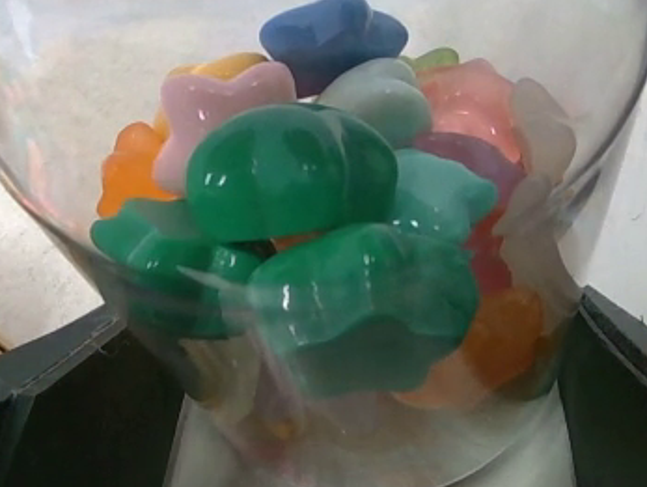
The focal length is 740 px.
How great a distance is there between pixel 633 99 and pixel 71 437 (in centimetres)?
14.8

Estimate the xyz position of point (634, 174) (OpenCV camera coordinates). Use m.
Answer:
(0.073, -0.016, 0.165)

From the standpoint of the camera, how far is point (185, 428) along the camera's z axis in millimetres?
152

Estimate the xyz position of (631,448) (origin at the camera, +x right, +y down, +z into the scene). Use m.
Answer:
(0.041, 0.027, 0.095)

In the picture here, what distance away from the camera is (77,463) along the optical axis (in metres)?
0.101

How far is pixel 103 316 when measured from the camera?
12.2cm

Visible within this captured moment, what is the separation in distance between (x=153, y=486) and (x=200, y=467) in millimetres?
17

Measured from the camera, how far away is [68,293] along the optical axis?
0.564ft

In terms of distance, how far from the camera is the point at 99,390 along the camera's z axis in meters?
0.107

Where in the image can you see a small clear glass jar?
(595,40)

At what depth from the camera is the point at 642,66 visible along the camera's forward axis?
7.14 inches

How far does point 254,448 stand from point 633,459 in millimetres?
66

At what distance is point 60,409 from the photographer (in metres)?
0.095

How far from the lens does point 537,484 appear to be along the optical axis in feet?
0.443
